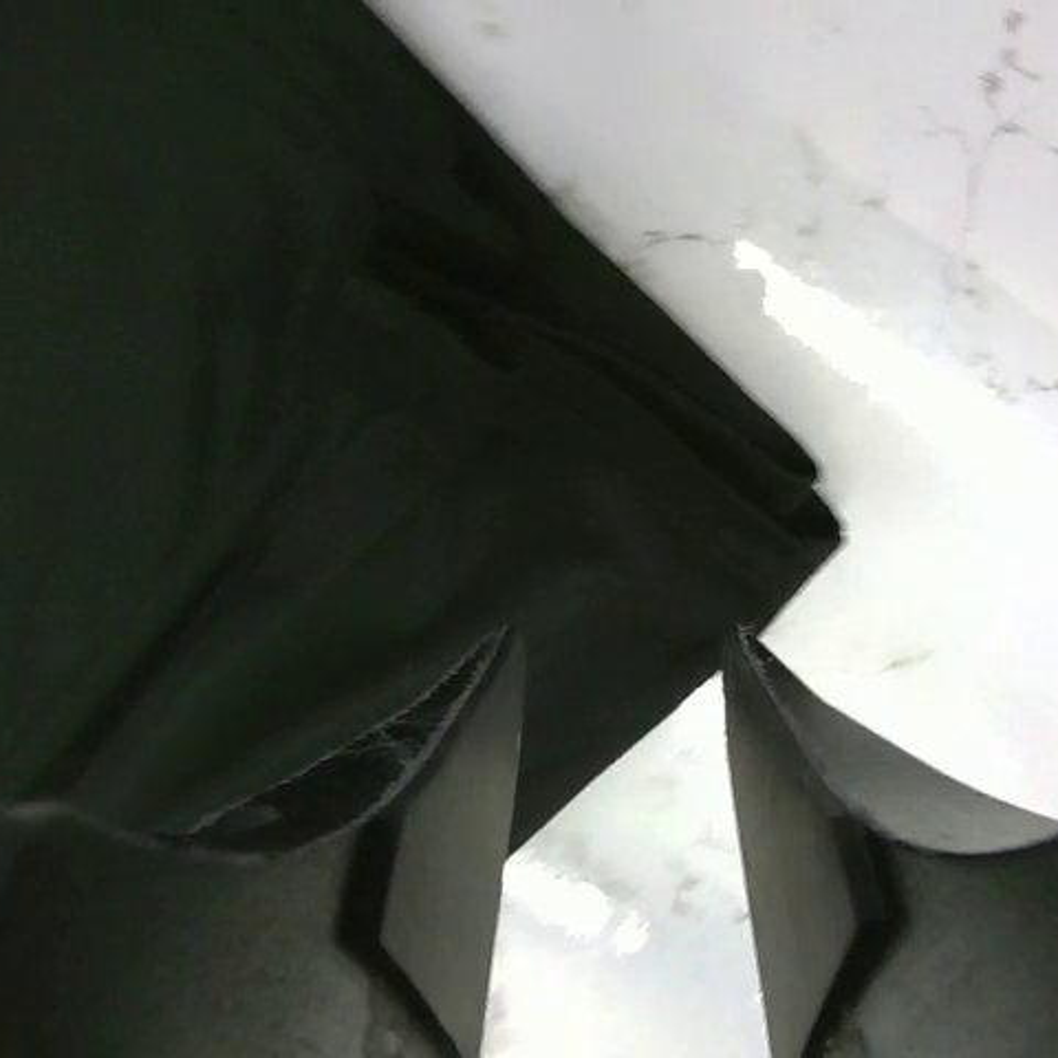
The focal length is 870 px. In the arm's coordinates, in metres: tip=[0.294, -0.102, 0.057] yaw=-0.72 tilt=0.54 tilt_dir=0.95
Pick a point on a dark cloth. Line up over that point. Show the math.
Dark cloth: pixel (298, 408)
Going straight down, the gripper lands at: (632, 562)
Gap right in the image: about -0.069 m
Gap up in the image: about 0.034 m
Image right, in the arm's axes = (cos(yaw), sin(yaw)) = (cos(-0.72), sin(-0.72)) = (0.752, -0.659)
Image up, in the arm's axes = (-sin(yaw), cos(yaw)) = (0.659, 0.752)
Move = gap right * image right + gap up * image up = -0.069 * (0.752, -0.659) + 0.034 * (0.659, 0.752) = (-0.029, 0.071) m
New position = tip + move = (0.294, -0.102) + (-0.029, 0.071) = (0.265, -0.031) m
Distance to move = sqrt((-0.029)^2 + 0.071^2) = 0.077 m
Already lined up (within 0.02 m)? 0.077 >= 0.02, so no
